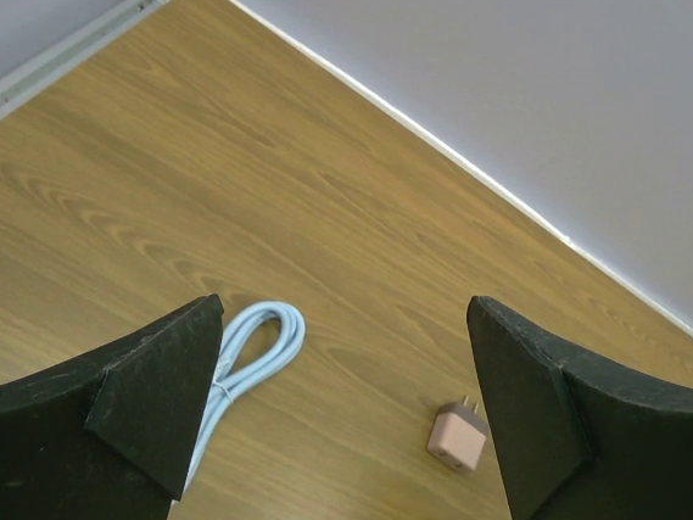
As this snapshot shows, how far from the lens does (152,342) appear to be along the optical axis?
0.351 feet

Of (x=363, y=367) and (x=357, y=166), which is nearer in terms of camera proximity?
(x=363, y=367)

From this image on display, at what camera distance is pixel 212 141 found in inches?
17.69

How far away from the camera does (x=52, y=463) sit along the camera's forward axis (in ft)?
0.24

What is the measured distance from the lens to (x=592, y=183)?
575 mm

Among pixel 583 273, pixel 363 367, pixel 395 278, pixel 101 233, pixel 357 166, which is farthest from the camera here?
pixel 583 273

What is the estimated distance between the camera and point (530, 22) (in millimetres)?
466

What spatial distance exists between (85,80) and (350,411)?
0.36m

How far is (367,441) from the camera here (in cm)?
38.8

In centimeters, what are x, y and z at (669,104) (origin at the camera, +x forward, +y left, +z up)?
(47.5, -33.4, 16.2)

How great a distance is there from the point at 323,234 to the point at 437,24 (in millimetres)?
260

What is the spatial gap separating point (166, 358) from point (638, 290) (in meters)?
0.72

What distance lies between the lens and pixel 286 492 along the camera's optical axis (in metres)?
0.34

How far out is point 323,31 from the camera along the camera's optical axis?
0.55m

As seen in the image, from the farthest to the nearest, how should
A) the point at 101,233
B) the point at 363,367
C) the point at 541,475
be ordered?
the point at 363,367, the point at 101,233, the point at 541,475

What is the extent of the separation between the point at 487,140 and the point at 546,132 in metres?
0.07

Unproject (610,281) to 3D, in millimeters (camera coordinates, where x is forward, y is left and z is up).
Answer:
(642, -365, -30)

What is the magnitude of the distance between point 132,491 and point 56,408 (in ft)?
0.11

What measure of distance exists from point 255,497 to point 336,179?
302 millimetres

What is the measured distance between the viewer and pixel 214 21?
52.0 centimetres

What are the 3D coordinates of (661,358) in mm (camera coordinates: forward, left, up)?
(618, -422, -132)

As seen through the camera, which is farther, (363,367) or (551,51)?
(551,51)

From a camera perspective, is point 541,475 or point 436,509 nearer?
point 541,475
